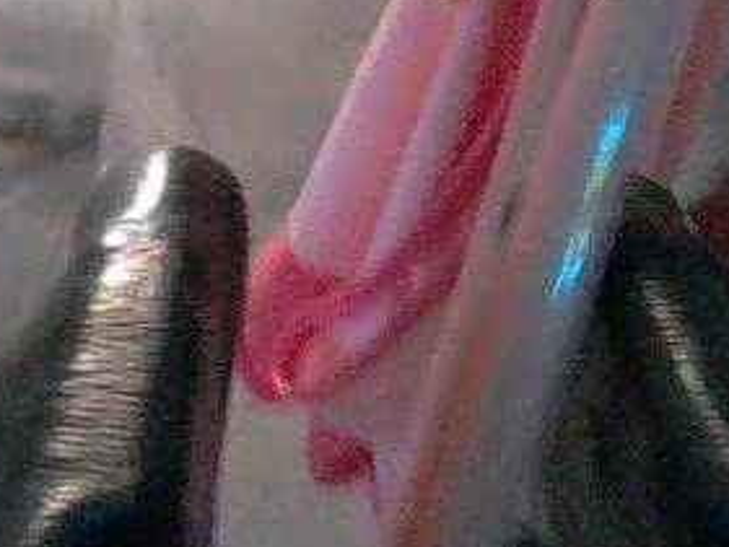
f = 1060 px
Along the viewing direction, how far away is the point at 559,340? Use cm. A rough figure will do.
roughly 7 cm
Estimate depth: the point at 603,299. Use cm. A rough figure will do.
roughly 7 cm
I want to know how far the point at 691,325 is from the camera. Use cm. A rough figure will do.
roughly 7 cm
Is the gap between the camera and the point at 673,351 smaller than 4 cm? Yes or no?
no
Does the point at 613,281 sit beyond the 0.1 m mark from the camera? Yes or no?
no
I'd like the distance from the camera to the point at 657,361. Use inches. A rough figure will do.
roughly 3 in
